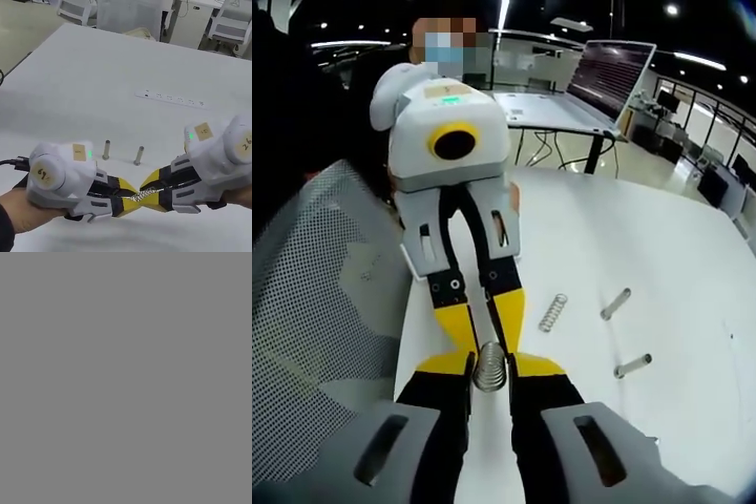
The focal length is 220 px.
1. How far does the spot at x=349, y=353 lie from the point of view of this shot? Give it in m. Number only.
0.172
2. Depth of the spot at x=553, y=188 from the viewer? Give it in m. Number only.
0.462
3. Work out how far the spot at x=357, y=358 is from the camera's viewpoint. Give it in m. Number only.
0.180
